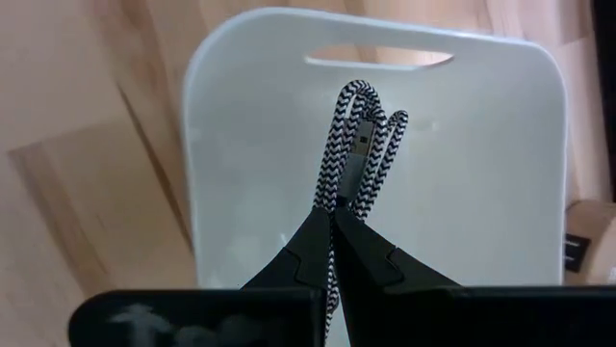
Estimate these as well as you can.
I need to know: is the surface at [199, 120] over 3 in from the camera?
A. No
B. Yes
B

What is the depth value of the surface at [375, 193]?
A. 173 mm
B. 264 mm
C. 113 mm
C

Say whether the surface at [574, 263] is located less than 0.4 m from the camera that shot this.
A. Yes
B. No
A

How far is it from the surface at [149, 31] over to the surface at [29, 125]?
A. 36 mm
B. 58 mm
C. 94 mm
B

